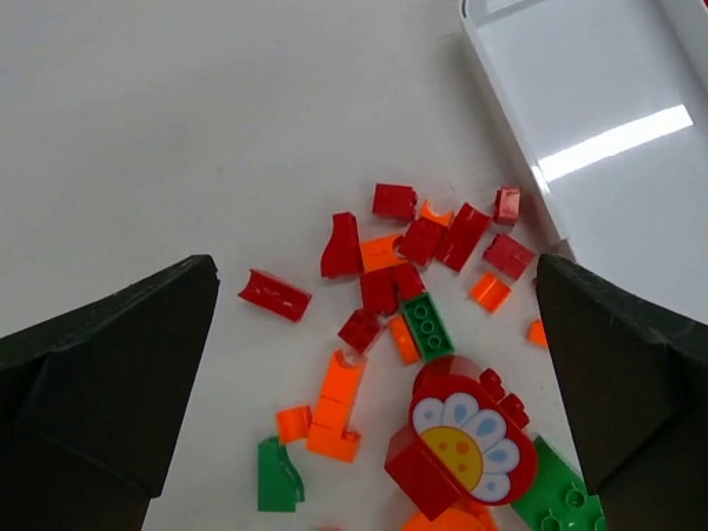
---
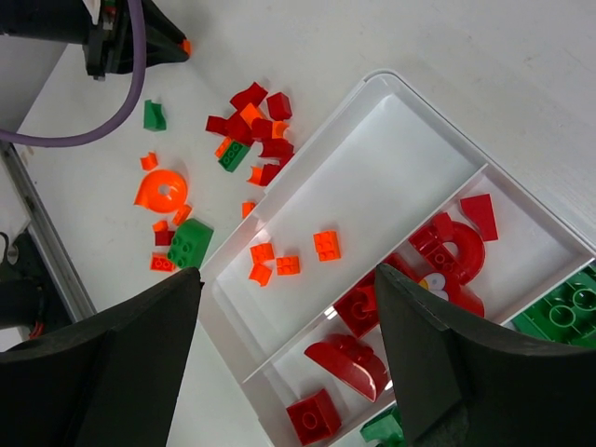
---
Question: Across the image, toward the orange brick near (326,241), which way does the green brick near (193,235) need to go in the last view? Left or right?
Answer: Right

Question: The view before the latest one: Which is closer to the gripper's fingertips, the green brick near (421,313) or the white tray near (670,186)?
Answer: The green brick

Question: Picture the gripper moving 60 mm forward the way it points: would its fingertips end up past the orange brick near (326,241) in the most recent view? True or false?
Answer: False

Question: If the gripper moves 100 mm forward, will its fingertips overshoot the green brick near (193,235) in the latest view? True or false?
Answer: False

